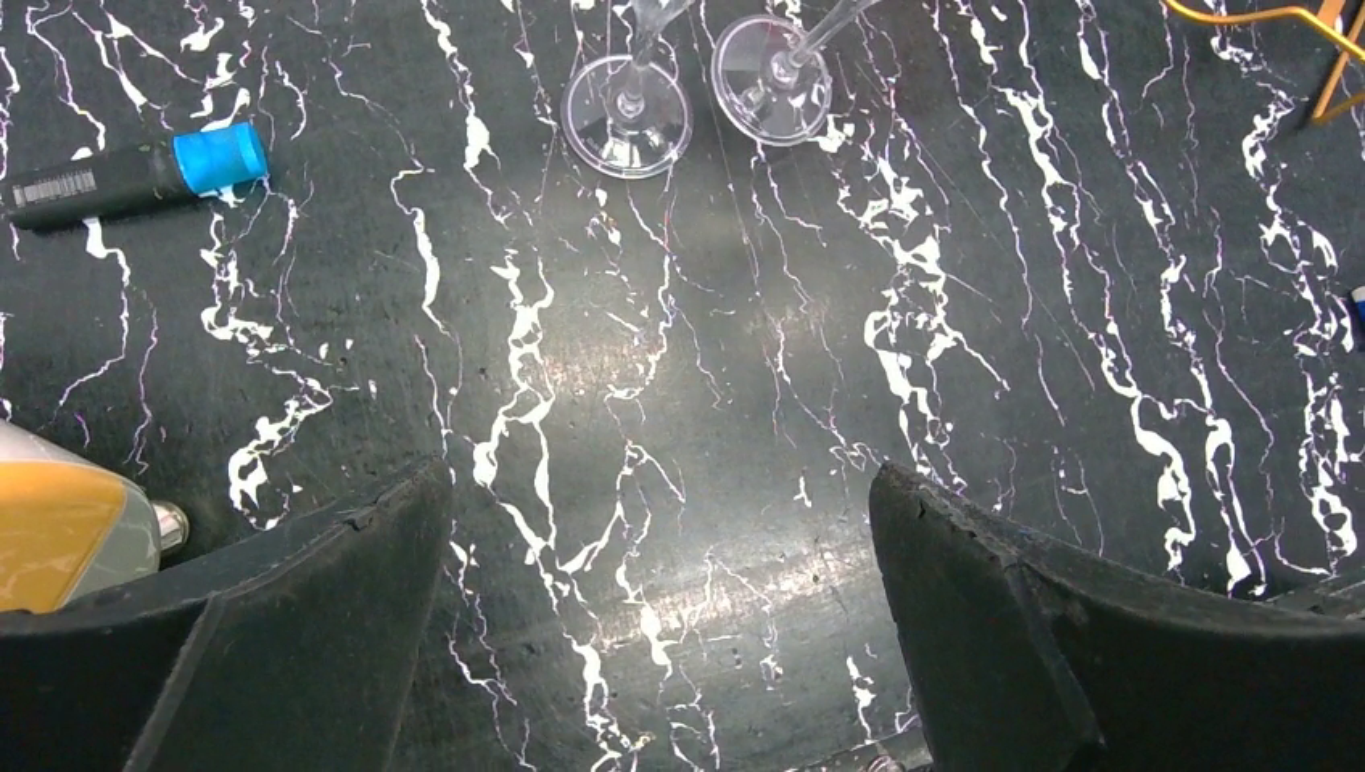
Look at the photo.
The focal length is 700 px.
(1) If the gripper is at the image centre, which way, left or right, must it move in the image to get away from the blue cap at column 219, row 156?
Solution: Right.
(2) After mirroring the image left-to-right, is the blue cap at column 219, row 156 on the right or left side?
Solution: Right.
